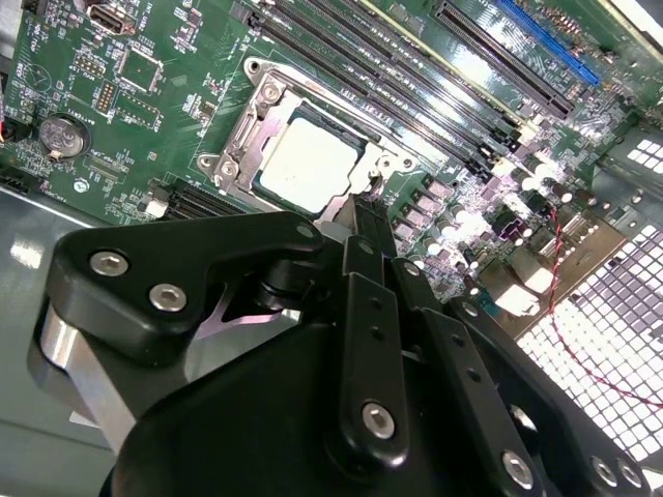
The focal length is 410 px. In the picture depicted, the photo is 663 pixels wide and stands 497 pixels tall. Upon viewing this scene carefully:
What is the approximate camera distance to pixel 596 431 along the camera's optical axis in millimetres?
89

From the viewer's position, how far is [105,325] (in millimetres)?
68

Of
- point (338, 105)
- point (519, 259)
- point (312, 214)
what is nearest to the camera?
point (338, 105)

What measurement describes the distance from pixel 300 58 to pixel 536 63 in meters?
0.117

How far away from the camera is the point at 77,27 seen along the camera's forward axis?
0.183m

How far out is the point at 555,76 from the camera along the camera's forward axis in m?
0.206

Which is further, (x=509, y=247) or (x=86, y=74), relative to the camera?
(x=509, y=247)

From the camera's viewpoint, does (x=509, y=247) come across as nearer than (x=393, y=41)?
No

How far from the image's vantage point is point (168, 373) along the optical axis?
0.071 meters

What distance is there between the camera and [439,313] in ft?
0.366

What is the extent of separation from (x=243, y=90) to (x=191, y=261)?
144 millimetres

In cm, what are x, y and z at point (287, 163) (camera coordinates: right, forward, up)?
(-2.2, 21.4, 4.3)

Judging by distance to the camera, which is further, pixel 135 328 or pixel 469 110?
pixel 469 110

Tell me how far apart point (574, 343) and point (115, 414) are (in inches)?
9.10

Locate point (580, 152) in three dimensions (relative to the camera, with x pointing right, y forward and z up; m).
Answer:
(0.142, 0.230, 0.053)

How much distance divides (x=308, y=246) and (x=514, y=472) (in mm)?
67

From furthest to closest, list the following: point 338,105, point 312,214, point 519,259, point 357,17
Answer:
point 519,259 > point 312,214 > point 338,105 > point 357,17

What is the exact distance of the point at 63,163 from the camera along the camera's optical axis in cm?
21.4

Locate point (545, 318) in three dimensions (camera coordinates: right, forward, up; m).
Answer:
(0.129, 0.245, -0.043)

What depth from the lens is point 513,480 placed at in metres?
0.063

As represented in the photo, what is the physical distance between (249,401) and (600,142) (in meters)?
0.246

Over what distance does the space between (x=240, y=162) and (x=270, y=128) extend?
0.079 ft

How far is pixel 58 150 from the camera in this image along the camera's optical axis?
0.207 meters
